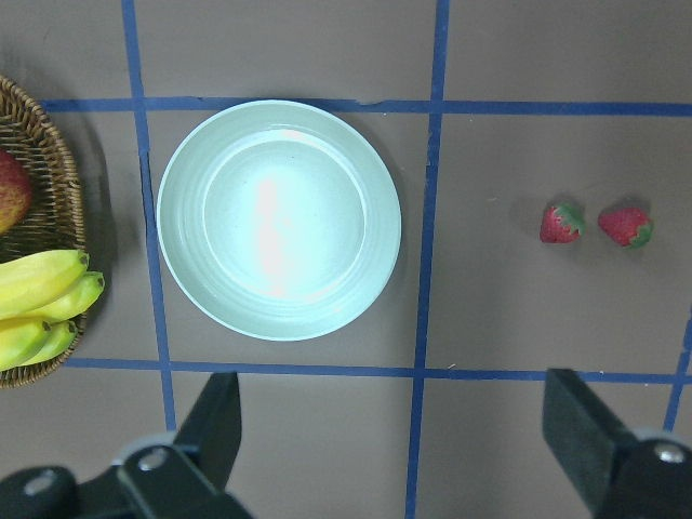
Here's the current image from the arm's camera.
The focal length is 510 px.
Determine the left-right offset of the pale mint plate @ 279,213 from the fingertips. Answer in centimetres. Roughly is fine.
left by 8
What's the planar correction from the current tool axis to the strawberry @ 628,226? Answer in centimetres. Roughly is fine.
right by 20 / up by 1
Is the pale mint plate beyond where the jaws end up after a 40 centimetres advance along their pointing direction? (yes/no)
No
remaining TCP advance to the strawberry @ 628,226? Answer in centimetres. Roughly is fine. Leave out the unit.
25
